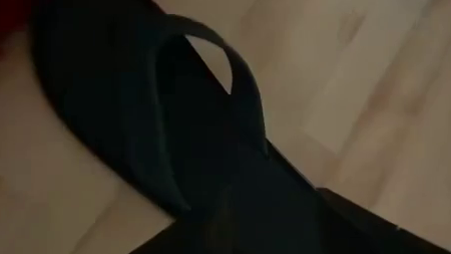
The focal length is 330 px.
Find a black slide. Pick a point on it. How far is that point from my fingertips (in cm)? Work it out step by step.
Where the fingertips would meet: at (271, 206), depth ≈ 11.0 cm
Black slide: at (142, 102), depth ≈ 24.0 cm
Forward = object depth - fingertip depth = 24.0 - 11.0 = 13.0 cm
Right of the fingertips ≈ -8.3 cm
Down from the fingertips ≈ -5.3 cm
Straight-line distance = √(forward² + right² + down²) = √(13.0² + (-8.3)² + (-5.3)²) = 16.3 cm
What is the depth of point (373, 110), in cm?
29.9
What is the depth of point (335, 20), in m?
0.303
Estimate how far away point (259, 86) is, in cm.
27.5
